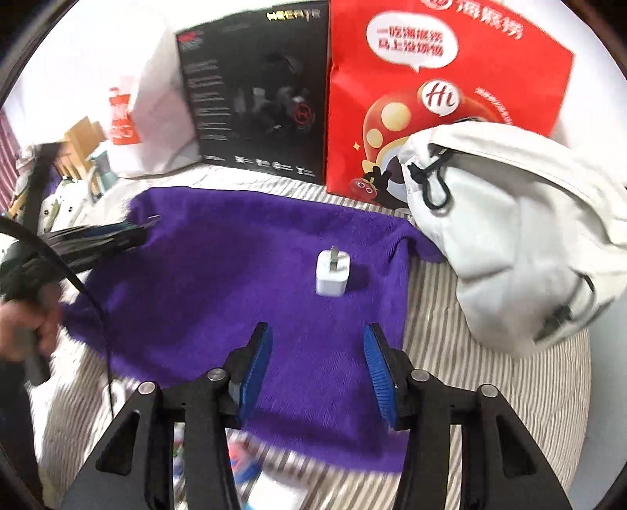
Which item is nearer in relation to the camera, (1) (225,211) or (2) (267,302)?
(2) (267,302)

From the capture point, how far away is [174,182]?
1.056 ft

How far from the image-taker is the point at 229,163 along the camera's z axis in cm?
32.5

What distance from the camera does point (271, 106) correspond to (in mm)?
229

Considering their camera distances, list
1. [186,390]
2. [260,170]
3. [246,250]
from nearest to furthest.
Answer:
[186,390], [246,250], [260,170]

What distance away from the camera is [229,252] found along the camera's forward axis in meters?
0.238

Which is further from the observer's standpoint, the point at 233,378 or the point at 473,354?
the point at 473,354

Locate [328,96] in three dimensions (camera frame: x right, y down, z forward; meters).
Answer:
(0.010, -0.174, 0.201)

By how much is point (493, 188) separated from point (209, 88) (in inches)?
12.93

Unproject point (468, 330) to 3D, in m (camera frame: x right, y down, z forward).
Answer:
(0.146, 0.062, 0.197)

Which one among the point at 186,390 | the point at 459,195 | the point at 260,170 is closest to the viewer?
the point at 186,390

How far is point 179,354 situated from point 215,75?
0.313 meters

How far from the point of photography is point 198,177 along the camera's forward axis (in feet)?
1.065

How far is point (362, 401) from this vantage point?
0.160 metres

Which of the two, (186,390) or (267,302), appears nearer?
(186,390)

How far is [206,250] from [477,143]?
261mm

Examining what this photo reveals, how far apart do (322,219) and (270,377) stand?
15.2 cm

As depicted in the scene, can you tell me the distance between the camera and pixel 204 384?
0.067 m

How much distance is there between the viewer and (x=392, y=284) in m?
0.200

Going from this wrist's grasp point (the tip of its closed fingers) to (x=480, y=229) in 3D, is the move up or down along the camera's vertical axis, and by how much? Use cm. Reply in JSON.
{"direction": "up", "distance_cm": 6.3}

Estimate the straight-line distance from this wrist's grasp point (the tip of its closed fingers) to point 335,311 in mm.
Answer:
77

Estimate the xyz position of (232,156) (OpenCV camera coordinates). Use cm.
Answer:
(-12.5, -16.1, 31.0)

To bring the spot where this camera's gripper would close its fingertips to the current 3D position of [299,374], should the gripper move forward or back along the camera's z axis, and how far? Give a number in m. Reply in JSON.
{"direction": "forward", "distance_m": 0.046}

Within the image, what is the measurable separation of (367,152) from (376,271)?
120 millimetres

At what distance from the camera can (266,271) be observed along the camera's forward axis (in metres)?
0.227

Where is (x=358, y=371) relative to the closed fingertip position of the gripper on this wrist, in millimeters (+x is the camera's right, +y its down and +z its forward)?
(30, 46, 46)

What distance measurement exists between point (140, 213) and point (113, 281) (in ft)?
0.309
